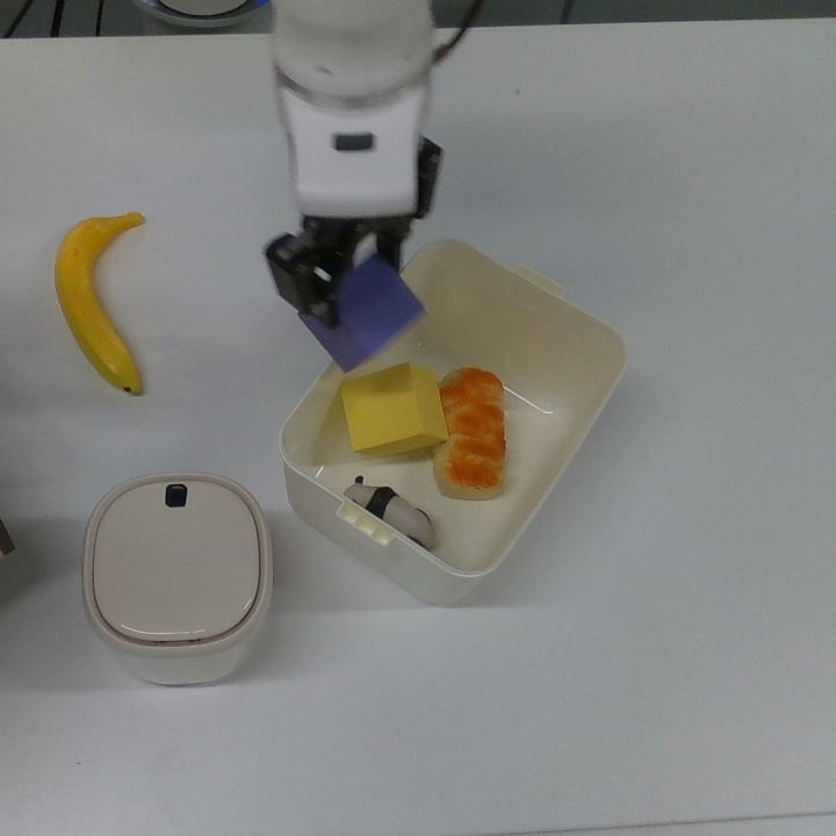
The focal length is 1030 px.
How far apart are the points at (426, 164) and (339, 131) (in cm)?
15.5
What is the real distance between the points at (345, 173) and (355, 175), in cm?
0.6
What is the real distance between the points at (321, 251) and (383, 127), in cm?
15.5
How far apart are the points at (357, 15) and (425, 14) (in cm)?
4.7
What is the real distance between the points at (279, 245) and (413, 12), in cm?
18.0
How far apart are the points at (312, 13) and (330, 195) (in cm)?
8.9
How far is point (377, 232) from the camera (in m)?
0.735
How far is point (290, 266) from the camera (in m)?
0.640
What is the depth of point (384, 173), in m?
0.534
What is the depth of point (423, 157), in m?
0.679
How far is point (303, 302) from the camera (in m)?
0.676
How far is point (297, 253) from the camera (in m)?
0.648
